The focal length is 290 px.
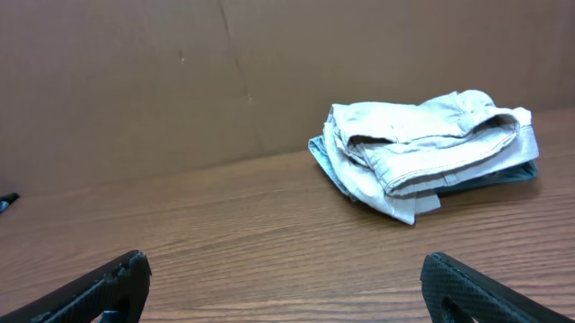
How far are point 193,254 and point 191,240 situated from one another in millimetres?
33

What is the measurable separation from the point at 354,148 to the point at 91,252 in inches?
17.25

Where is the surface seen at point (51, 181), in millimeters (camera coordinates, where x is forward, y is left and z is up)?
(706, 571, -53)

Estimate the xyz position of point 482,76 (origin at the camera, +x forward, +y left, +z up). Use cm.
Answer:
(56.8, -38.7, 16.4)

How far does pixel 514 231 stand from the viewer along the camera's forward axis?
32.2 centimetres

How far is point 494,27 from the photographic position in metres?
0.526

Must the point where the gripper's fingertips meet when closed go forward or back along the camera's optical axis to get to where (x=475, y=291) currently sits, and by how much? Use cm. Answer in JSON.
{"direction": "back", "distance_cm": 2.6}

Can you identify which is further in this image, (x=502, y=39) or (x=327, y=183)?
(x=502, y=39)

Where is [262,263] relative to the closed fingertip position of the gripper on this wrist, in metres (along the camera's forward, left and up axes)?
(0.264, 0.027, -0.092)

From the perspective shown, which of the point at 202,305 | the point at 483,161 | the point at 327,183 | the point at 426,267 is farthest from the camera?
the point at 327,183

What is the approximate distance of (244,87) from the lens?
1.920 feet

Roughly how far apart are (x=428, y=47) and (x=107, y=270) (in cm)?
61.5

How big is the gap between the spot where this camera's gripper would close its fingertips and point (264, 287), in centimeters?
25.5

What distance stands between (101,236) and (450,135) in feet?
1.868

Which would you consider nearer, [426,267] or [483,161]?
[426,267]

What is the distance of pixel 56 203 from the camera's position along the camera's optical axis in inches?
26.33

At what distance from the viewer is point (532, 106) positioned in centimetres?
59.0

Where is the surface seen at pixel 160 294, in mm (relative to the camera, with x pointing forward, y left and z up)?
(347, 149, -161)

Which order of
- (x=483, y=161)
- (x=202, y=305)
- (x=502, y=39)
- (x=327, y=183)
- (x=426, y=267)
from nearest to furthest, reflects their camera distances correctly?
(x=426, y=267), (x=202, y=305), (x=483, y=161), (x=327, y=183), (x=502, y=39)

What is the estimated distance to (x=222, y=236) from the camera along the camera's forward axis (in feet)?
1.397

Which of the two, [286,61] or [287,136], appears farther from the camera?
[287,136]

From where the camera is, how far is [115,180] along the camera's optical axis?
700 millimetres

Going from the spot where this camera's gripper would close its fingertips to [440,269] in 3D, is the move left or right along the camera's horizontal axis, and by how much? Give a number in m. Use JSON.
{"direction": "right", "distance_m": 0.045}

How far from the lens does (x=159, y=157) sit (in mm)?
665

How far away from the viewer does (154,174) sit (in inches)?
27.06

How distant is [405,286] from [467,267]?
24.3cm

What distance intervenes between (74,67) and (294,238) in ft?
1.794
